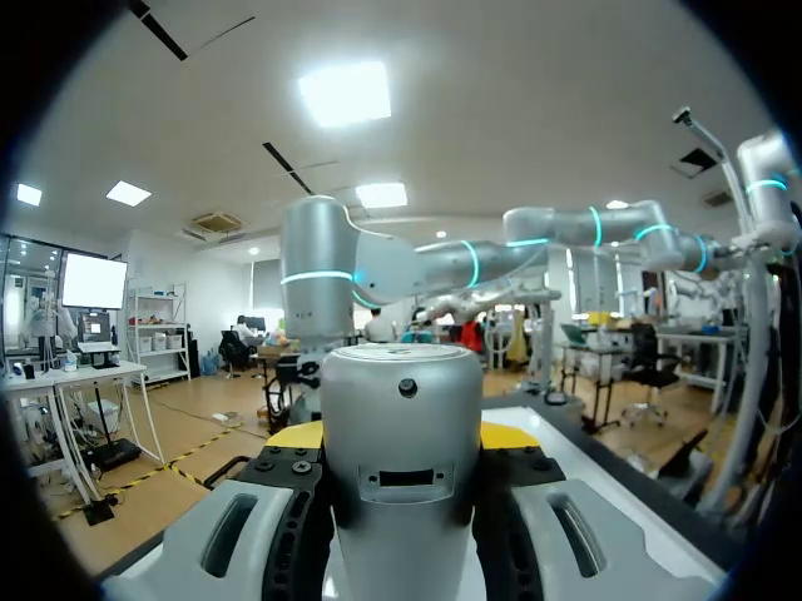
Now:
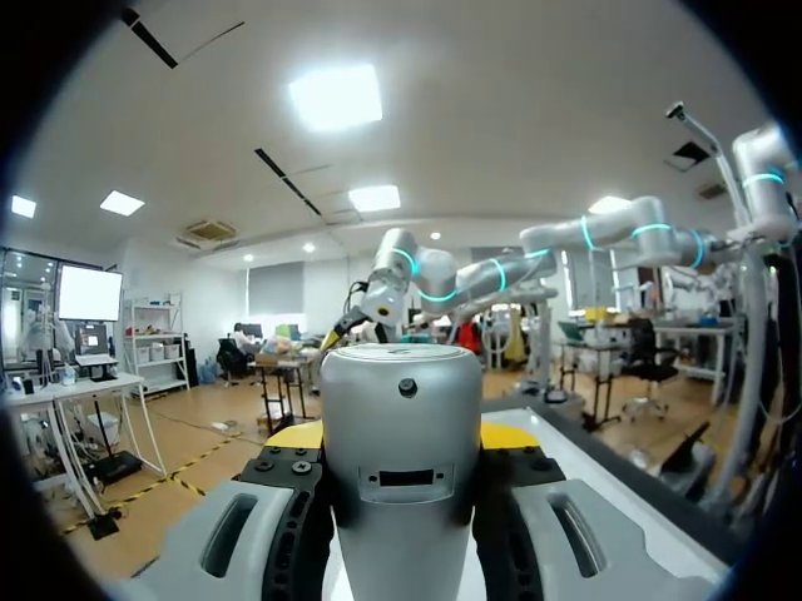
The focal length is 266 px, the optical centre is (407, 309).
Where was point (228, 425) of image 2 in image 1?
[228, 416]
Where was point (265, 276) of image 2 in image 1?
[269, 269]
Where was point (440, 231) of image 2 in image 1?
[446, 229]
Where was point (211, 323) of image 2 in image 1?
[214, 315]
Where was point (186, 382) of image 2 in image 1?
[187, 373]
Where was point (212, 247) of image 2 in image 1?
[218, 239]
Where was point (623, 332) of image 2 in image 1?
[625, 337]
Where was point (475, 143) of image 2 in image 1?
[483, 143]
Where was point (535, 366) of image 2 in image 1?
[537, 367]
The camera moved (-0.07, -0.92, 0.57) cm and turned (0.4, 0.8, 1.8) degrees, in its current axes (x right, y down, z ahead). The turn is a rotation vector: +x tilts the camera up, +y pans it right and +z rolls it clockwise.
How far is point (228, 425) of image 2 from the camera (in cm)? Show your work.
Match in image 1: (228, 416)
Lens distortion: too large to triangulate
Estimated depth ≈ 219.9 cm
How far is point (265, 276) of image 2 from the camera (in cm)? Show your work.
Match in image 1: (269, 269)
Lens distortion: too large to triangulate
Estimated depth ≈ 504.0 cm
